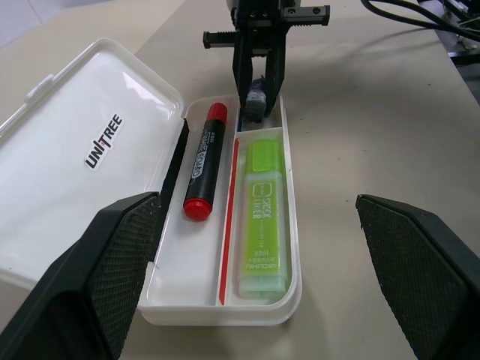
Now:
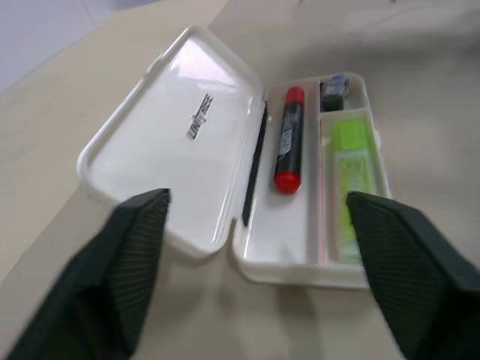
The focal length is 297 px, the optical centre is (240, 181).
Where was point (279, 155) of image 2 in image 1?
[191, 179]
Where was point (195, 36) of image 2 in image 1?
[104, 51]
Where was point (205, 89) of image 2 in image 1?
[113, 110]
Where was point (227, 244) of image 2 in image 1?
hidden
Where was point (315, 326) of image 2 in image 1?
out of view
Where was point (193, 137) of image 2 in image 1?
[92, 166]
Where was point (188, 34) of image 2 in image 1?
[94, 50]
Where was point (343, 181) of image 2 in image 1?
[251, 206]
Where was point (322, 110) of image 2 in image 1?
[240, 126]
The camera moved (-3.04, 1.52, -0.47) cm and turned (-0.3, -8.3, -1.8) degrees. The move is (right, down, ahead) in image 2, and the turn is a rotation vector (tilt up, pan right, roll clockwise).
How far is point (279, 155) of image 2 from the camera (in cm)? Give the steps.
Same point in image 1: (191, 179)
Lens distortion: small
With the camera's turn undone = (191, 179) rotated by (0.3, 8.3, 1.8) degrees = (235, 177)
Parallax in x = 235 − 279 = -44 px
Pixels from centre = 235 − 240 = -5 px
Depth = (focal length × move right − pixels from centre × move ahead) / parallax = (297 × (-3.04) − (-5) × (-0.47)) / (-44) = (-902.88 − 2.35) / (-44) = -905.23 / (-44) = 20.6 cm
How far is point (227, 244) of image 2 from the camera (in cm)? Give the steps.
Same point in image 1: hidden, so can't triangulate
Estimated depth ≈ 17.6 cm
